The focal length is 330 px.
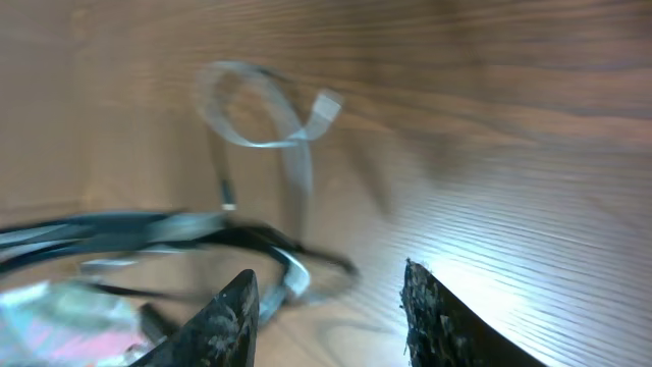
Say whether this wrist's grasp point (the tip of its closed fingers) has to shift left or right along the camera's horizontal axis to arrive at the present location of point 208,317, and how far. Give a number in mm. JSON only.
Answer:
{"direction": "left", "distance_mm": 24}

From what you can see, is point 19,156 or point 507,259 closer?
point 507,259

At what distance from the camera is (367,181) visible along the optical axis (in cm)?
29.8

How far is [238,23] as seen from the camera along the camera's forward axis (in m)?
0.392

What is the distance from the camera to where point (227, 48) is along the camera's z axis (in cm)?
41.1

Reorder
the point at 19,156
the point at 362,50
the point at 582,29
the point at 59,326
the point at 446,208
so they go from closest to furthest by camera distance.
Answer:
the point at 582,29 < the point at 446,208 < the point at 362,50 < the point at 19,156 < the point at 59,326

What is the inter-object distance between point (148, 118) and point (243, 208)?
11.72 inches

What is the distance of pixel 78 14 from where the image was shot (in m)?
0.766

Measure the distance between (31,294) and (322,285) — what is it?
0.879m

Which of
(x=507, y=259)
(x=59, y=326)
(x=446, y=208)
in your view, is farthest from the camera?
(x=59, y=326)

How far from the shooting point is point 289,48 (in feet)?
1.126

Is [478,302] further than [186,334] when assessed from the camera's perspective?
Yes

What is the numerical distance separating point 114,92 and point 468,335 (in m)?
0.786

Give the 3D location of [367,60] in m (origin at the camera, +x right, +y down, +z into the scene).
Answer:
(0.038, -0.105, 0.286)

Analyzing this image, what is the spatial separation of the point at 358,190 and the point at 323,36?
0.491ft

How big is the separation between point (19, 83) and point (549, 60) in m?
0.966

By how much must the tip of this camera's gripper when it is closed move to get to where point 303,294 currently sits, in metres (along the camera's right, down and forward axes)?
(-0.022, 0.089, 0.272)

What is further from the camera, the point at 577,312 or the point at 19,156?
the point at 19,156

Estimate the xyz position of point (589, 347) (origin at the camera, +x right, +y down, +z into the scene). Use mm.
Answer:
(166, 103, 204)

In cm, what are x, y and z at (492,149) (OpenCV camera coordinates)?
(11.8, -2.3, 22.9)

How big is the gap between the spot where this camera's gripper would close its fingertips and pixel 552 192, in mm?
188

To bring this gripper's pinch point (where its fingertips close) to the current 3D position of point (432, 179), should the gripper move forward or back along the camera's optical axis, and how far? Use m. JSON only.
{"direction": "forward", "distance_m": 0.164}

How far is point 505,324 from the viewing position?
235 mm

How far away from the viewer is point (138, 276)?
68.7 cm

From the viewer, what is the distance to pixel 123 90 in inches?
25.10

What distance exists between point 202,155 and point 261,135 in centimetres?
13.6

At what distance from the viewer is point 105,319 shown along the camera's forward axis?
0.960m
